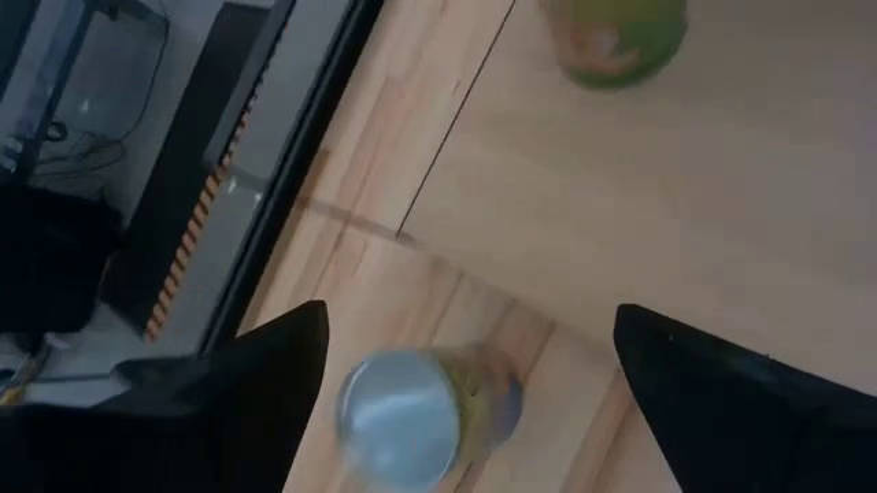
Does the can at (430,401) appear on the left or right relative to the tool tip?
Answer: The lateral correction needed for the can at (430,401) is to the left.
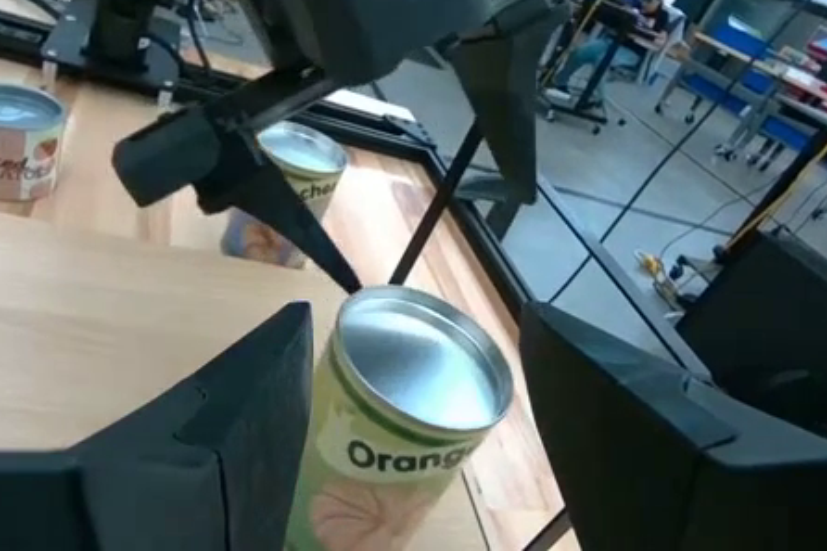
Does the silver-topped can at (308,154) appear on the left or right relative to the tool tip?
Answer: The lateral correction needed for the silver-topped can at (308,154) is to the left.
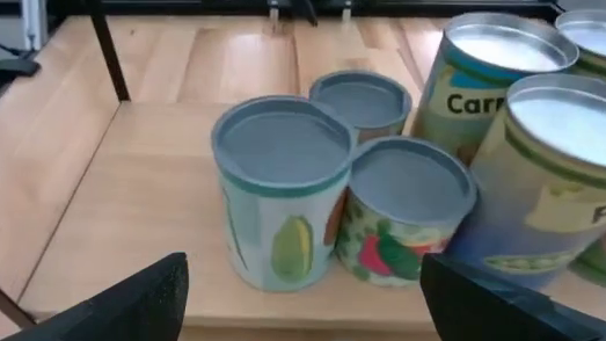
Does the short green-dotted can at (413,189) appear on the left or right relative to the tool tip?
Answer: The lateral correction needed for the short green-dotted can at (413,189) is to the right.
